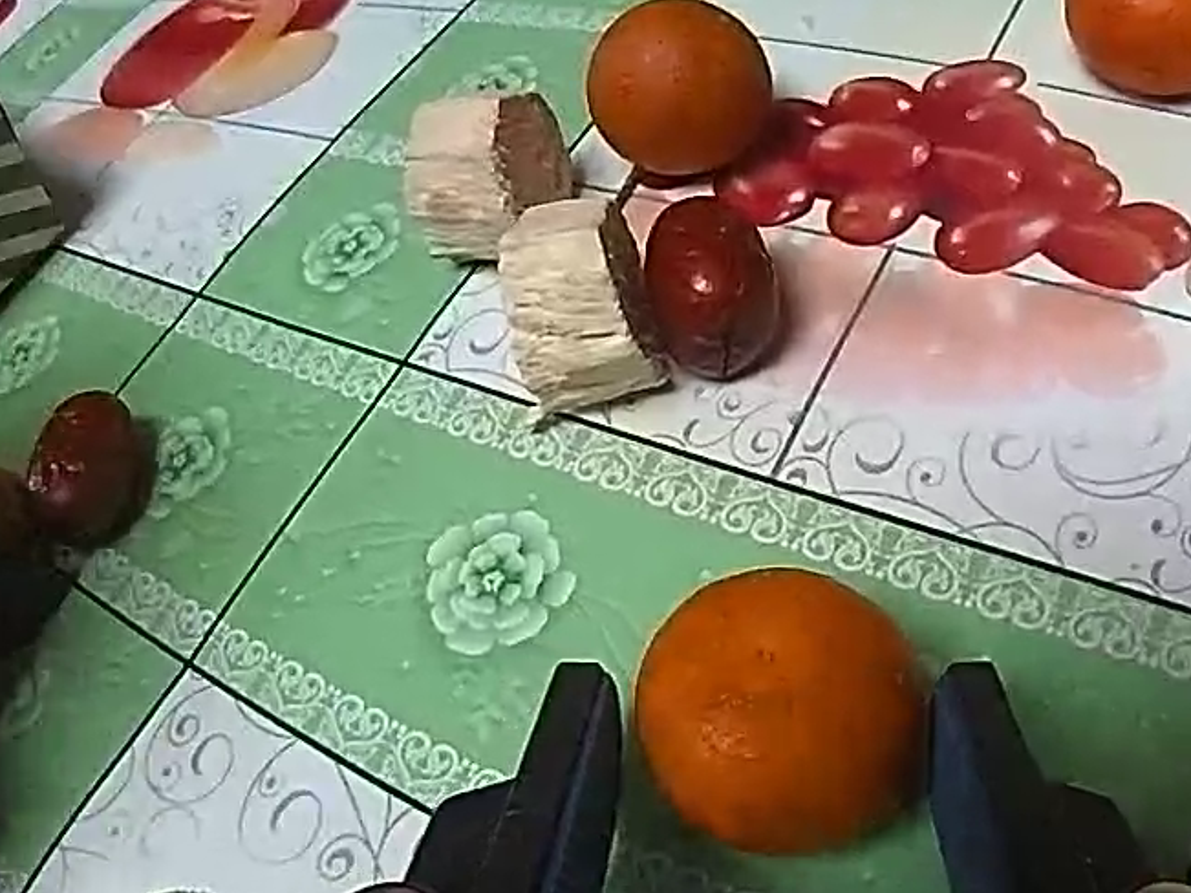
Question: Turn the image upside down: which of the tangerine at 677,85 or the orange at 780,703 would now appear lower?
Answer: the tangerine

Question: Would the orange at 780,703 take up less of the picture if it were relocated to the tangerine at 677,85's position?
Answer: yes

